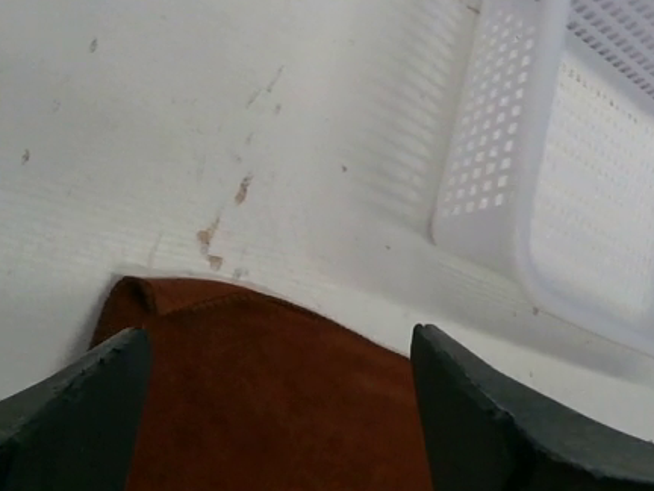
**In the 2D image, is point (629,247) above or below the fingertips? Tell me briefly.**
Point (629,247) appears above the fingertips in the 2D image.

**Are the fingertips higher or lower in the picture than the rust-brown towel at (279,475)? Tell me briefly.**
The fingertips are higher in the picture.

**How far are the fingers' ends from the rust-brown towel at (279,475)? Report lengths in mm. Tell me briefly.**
201 mm, roughly.

